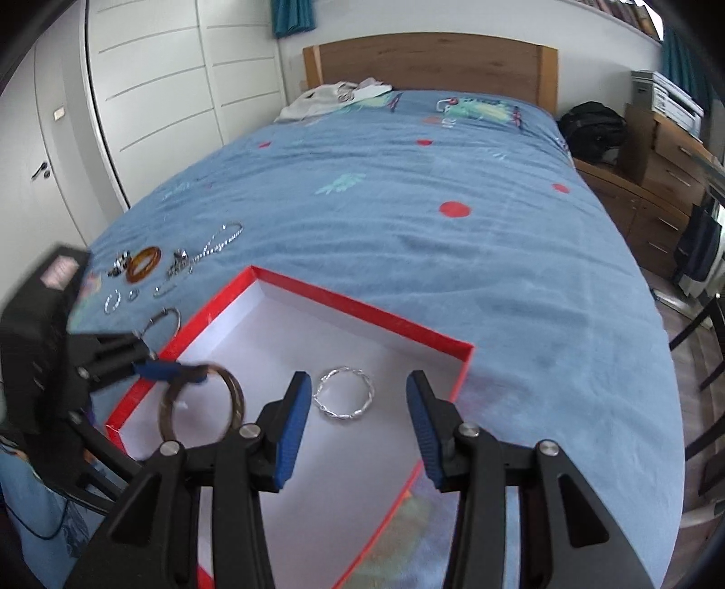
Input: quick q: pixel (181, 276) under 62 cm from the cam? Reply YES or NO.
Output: YES
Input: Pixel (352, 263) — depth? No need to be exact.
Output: approximately 0.28 m
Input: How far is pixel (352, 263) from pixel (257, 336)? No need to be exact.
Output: approximately 0.12 m
